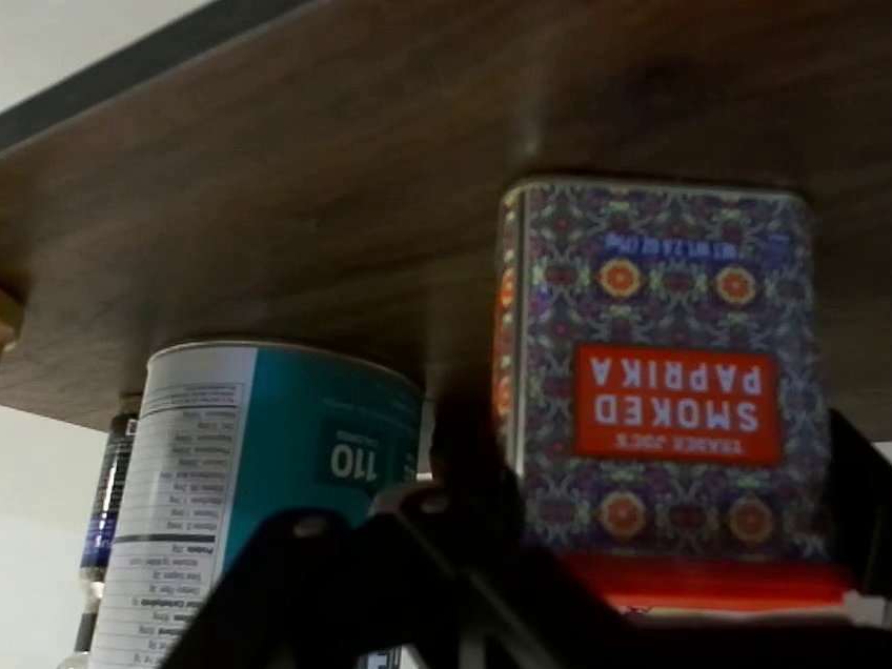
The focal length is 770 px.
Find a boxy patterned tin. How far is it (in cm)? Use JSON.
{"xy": [659, 403], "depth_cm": 13.8}
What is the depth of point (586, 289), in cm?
14.4
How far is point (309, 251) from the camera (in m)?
0.20
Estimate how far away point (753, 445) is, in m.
0.14
